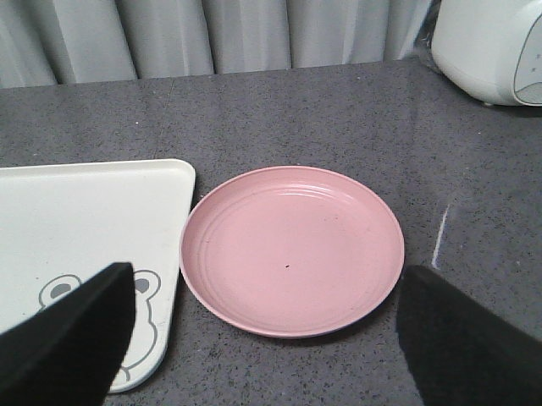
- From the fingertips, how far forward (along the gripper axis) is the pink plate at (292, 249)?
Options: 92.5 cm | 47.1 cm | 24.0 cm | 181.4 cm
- 24.0 cm
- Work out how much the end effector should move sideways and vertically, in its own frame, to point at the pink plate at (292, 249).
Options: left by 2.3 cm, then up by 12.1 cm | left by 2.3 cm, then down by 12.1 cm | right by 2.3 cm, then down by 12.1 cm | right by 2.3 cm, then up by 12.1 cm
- right by 2.3 cm, then down by 12.1 cm
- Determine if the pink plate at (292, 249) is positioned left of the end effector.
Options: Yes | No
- No
